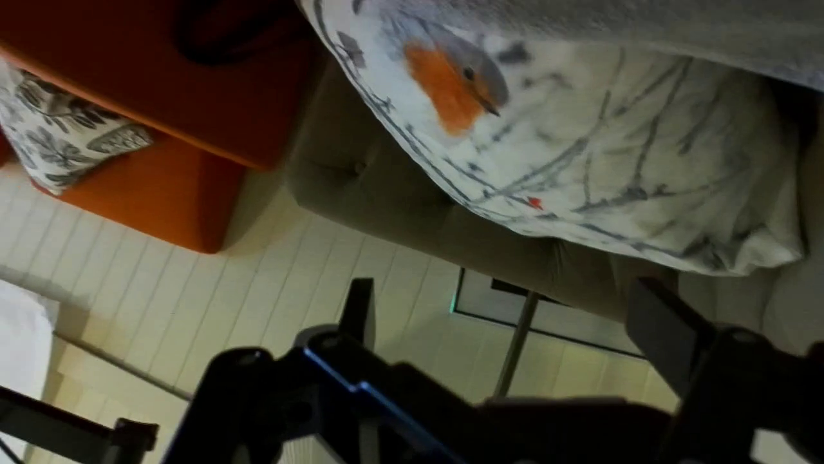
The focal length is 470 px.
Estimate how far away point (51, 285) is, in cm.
131.4
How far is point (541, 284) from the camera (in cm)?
72.7
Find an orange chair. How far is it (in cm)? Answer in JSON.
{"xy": [181, 193], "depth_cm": 110.6}
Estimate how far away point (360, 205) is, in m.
0.796
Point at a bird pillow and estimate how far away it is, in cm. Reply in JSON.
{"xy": [580, 141], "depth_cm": 36.0}
